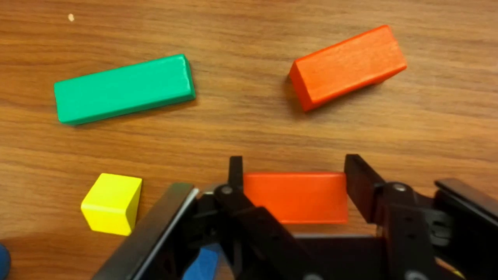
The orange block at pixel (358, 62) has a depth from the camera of 6.8 inches.
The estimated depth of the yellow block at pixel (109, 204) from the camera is 7.3 inches.
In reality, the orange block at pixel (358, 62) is 1.2 inches wide.
